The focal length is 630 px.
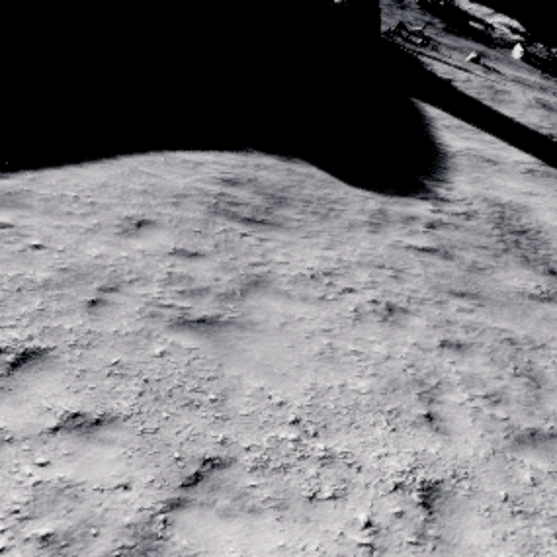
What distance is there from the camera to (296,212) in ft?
42.4

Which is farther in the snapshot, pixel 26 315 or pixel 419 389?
pixel 419 389

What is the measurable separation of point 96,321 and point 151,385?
118 centimetres

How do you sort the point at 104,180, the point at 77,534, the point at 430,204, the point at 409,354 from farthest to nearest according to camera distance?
the point at 430,204, the point at 104,180, the point at 409,354, the point at 77,534

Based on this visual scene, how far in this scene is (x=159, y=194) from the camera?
11.3 meters

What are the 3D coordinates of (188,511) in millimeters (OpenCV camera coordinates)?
(-763, 1875, 5310)

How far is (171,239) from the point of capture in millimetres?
9732

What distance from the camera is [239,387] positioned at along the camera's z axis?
697 centimetres

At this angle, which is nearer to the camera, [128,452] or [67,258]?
[128,452]

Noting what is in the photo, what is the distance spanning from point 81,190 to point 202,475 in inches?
248

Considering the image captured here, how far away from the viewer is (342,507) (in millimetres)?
5899

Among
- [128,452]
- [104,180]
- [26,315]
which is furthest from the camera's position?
[104,180]

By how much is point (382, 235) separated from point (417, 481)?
24.6ft

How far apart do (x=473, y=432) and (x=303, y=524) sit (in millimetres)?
2907

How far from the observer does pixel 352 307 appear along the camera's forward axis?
9667mm

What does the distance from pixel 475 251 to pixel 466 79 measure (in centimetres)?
3074

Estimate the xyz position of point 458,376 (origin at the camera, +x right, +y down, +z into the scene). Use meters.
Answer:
(2.33, 1.24, 8.85)

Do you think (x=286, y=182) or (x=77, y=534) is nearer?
(x=77, y=534)

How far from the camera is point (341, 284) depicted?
1034cm

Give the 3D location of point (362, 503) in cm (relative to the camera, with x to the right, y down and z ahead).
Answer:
(71, 198, 602)

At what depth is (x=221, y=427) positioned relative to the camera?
6.34 meters

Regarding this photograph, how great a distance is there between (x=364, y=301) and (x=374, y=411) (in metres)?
2.84

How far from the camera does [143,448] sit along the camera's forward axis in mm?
5756
